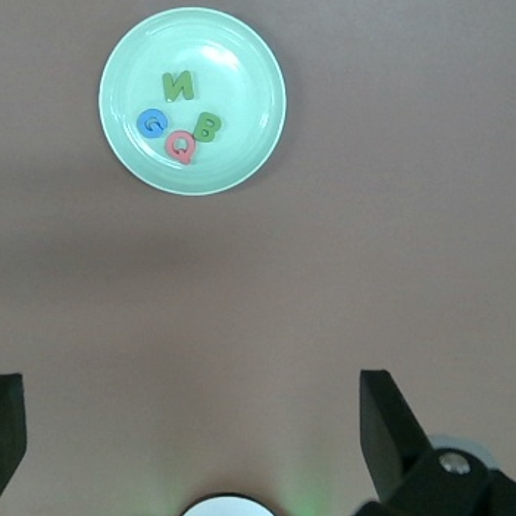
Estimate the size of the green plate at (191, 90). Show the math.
Physical size ≈ 19.7 cm
Edges: (126, 35), (258, 167)
Size in pixels = sqrt((258 - 126)^2 + (167 - 35)^2) = 187 px
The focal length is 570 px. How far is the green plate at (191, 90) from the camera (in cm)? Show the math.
Distance from the camera = focal length * physical size / size in pixels = 570 * 19.7 / 187 = 60.0 cm
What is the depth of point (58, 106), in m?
0.63
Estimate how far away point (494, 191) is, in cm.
63.2
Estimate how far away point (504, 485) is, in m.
0.10
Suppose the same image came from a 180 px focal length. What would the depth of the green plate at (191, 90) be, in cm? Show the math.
Distance from the camera = focal length * physical size / size in pixels = 180 * 19.7 / 187 = 19.0 cm
